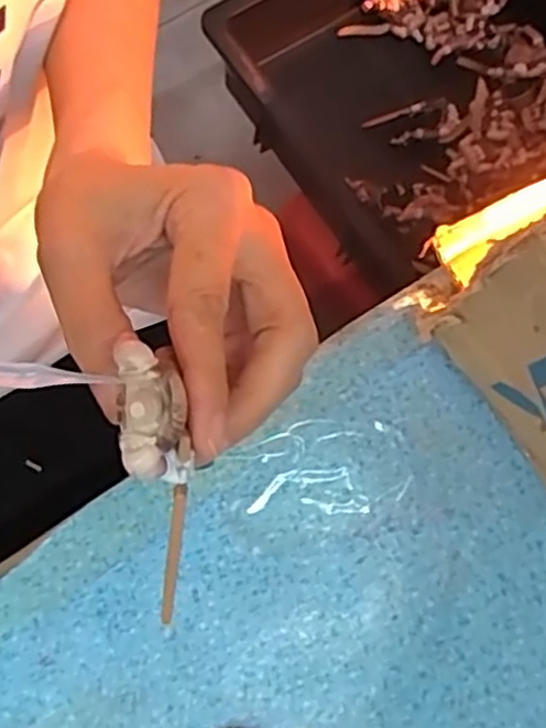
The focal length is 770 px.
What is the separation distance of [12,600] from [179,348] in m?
0.161

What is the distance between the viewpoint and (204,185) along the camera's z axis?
21.9cm

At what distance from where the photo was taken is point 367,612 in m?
0.313

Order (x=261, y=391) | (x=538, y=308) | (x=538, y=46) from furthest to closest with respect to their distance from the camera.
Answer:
(x=538, y=46)
(x=538, y=308)
(x=261, y=391)

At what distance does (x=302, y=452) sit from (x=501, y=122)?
18.35 inches

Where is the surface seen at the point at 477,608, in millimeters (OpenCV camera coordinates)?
(81, 97, 320)

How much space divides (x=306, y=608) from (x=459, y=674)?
65 mm

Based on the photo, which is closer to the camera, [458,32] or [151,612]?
[151,612]

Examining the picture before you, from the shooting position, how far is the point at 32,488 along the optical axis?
49.1cm

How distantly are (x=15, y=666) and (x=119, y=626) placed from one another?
0.042 meters

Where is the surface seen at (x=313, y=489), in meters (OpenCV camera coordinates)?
(0.016, 0.052, 0.325)

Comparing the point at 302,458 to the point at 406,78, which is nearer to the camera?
the point at 302,458

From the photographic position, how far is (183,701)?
0.987ft

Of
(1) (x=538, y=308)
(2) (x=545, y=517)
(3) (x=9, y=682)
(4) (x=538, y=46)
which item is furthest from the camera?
(4) (x=538, y=46)

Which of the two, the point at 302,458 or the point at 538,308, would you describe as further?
the point at 302,458

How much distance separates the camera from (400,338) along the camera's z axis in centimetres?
34.7

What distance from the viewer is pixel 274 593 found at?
1.027 feet

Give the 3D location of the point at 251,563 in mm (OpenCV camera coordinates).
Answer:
(-9, 80, 316)

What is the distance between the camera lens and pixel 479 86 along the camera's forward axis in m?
0.697

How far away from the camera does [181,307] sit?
0.683ft

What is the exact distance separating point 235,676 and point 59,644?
2.73 inches

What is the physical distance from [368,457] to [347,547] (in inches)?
1.50

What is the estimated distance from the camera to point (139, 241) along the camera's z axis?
22.6 cm
